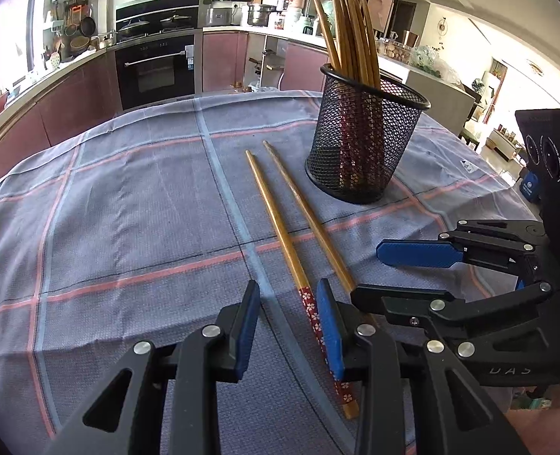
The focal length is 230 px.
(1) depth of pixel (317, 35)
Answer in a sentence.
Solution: I'd say 96.9 cm.
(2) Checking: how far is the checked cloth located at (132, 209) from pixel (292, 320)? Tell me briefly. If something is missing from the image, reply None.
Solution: approx 14.0 cm
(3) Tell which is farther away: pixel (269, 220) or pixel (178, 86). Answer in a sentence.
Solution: The farther one is pixel (178, 86).
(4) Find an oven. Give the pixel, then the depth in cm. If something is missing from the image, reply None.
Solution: (155, 69), 154.4 cm
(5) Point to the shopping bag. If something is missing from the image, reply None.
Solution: None
